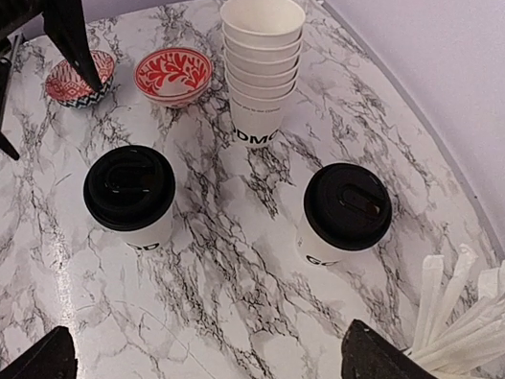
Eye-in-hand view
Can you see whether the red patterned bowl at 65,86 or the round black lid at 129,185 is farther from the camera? The red patterned bowl.
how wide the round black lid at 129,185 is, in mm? About 87 mm.
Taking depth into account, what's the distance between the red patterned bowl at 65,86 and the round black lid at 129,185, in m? About 0.321 m.
